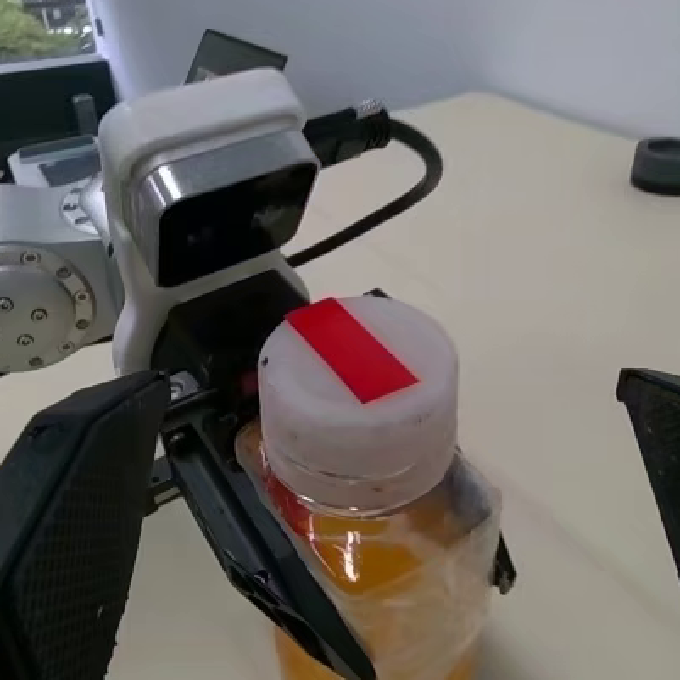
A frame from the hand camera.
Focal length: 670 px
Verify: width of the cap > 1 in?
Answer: Yep
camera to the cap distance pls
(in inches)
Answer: Around 5.2 in.
